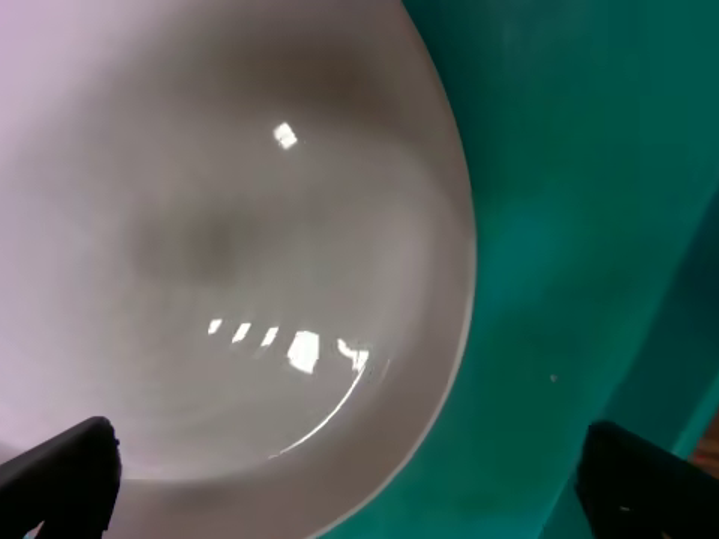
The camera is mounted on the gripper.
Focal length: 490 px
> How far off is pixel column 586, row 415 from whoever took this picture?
around 13.3 cm
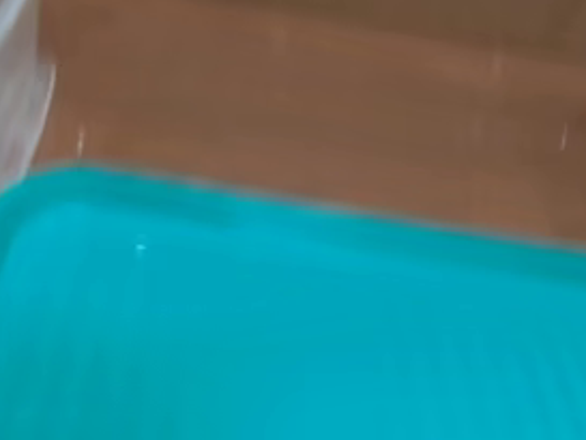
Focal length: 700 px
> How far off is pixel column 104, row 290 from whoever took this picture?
around 34.4 cm
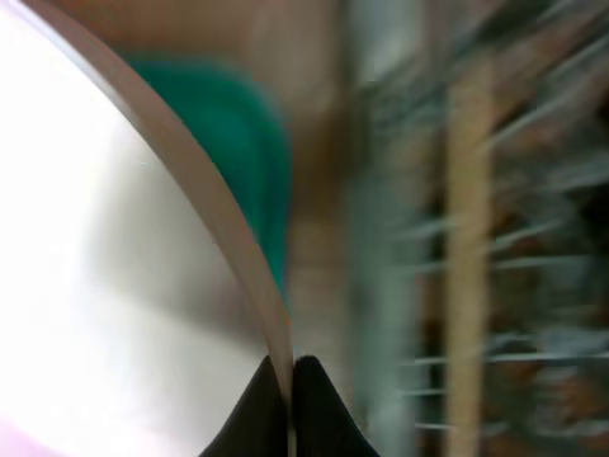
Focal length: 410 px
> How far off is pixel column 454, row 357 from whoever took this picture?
around 23.1 cm
